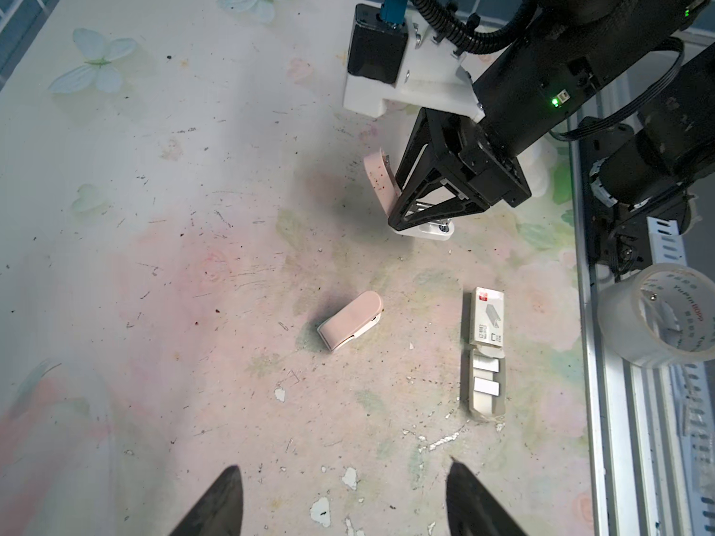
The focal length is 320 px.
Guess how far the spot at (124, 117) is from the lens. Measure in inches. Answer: 14.9 in.
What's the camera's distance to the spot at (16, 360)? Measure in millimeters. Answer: 271 mm.
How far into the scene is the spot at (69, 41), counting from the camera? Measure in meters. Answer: 0.410 m.
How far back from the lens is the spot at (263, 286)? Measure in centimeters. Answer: 32.7 cm.
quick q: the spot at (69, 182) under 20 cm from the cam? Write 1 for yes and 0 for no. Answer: 0
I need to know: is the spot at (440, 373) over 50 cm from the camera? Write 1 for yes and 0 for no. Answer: 0
